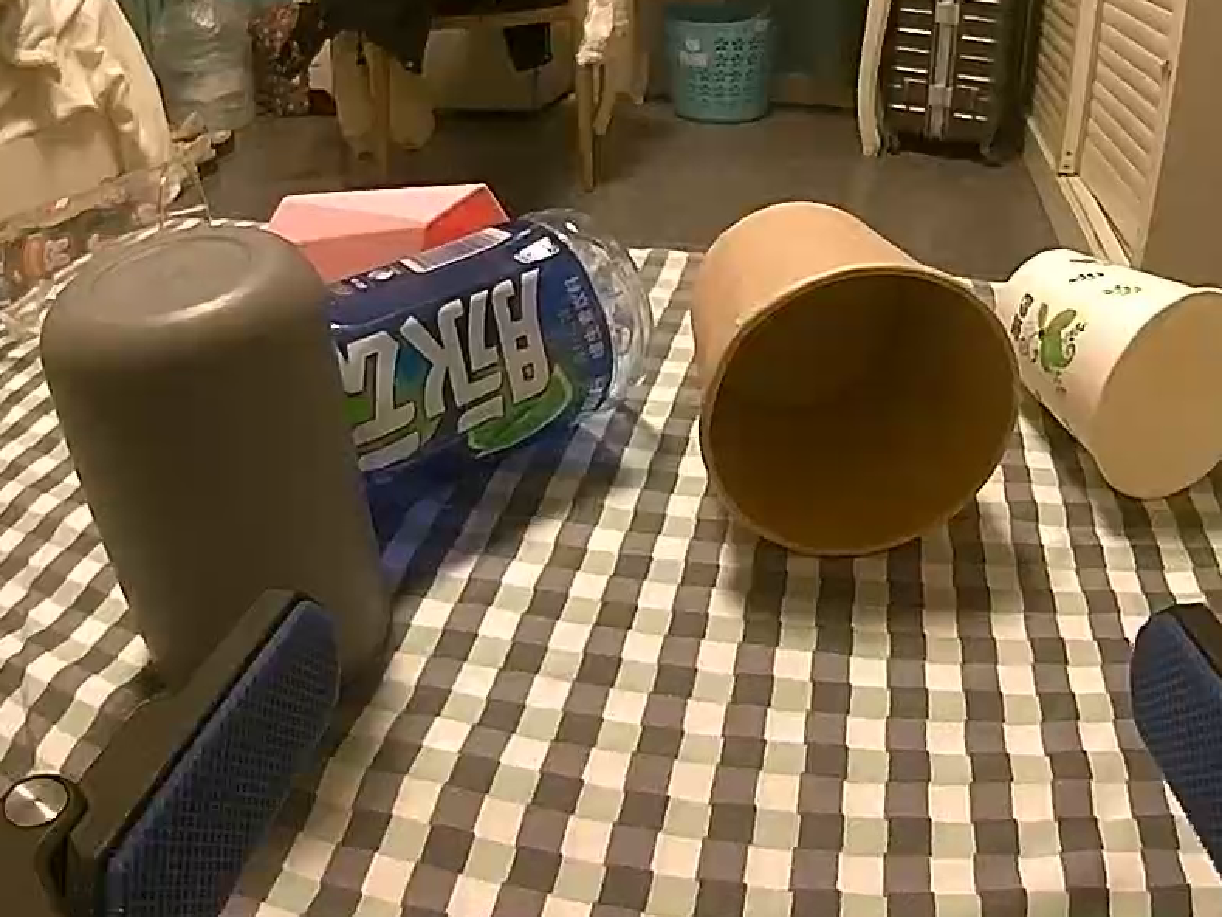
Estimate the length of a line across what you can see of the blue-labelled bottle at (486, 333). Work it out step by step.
Actual size ≈ 6.4 cm
Endpoints: (452, 240), (526, 442)
Size in pixels = √((526 − 452)² + (442 − 240)²) = 215 px
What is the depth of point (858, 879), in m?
0.169
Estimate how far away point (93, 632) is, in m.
0.208
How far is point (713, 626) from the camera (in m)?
0.237
